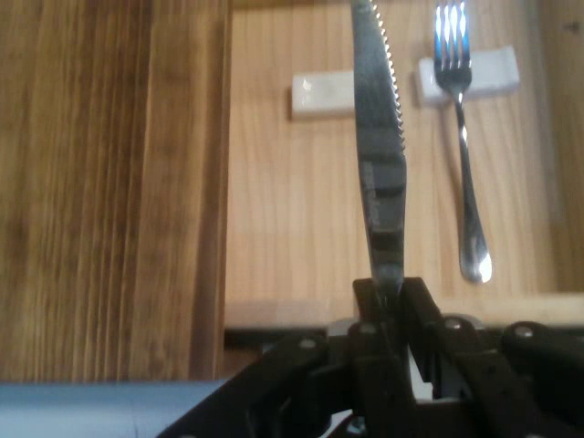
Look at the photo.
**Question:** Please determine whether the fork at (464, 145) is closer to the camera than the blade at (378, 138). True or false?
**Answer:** false

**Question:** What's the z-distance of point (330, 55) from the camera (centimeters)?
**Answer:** approximately 45.5 cm

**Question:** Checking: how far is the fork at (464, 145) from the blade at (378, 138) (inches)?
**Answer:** approximately 11.4 in

